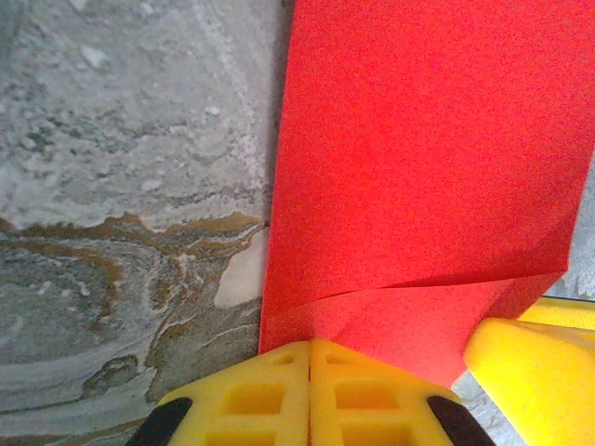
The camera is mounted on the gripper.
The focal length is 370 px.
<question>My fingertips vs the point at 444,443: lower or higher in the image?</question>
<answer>higher</answer>
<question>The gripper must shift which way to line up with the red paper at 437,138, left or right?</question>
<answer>right</answer>
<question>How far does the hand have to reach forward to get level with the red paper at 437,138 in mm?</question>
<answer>15 mm</answer>
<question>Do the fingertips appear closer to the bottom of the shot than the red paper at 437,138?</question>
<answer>yes</answer>
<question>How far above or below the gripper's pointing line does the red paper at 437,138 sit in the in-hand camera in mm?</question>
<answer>up: 53 mm</answer>
